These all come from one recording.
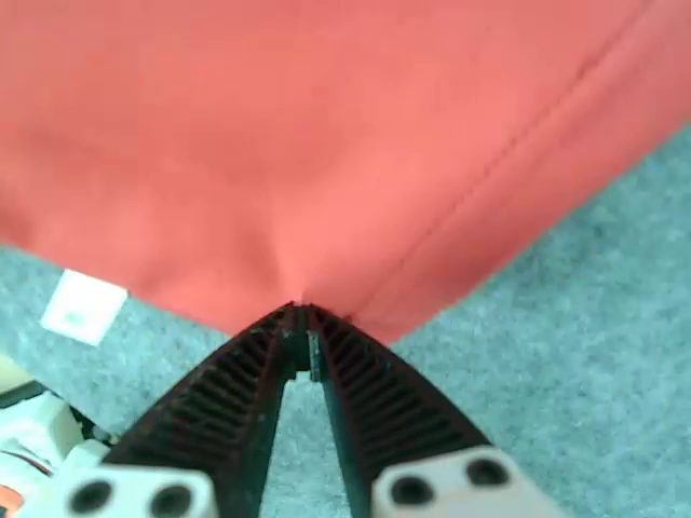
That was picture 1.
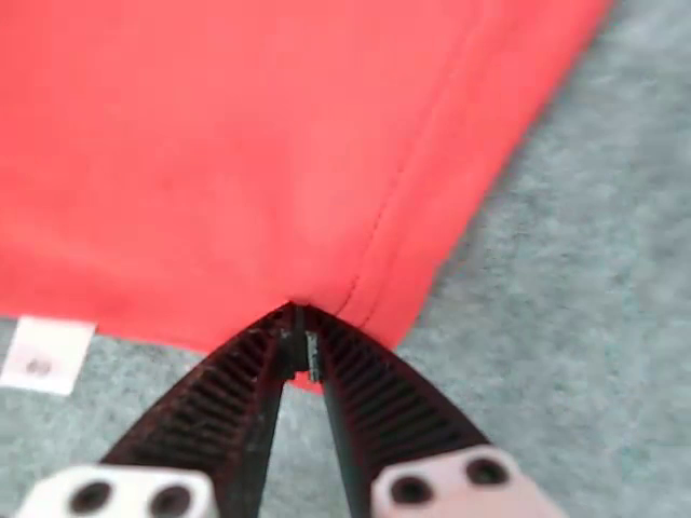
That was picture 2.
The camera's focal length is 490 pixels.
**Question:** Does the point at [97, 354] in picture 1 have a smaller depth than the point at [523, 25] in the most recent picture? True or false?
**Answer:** false

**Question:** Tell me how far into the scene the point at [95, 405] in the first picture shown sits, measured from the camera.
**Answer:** ~7.6 inches

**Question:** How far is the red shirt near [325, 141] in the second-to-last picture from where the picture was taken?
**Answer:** ~5.0 inches

